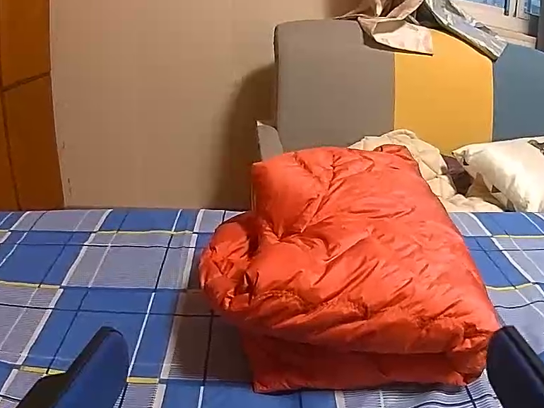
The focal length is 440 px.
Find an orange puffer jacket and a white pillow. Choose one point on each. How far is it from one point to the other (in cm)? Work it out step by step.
Orange puffer jacket: pixel (346, 281), depth ~ 36.0 cm
White pillow: pixel (538, 172), depth ~ 112.1 cm
Offset across the image ~ 66.3 cm
Depth offset = 112.1 - 36.0 = 76.1 cm
Straight-line distance = sqrt(offset across the image**2 + depth offset**2) = sqrt(66.3**2 + 76.1**2) = 100.9 cm
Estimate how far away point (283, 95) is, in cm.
134.8
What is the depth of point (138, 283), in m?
0.553
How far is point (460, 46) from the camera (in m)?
1.399
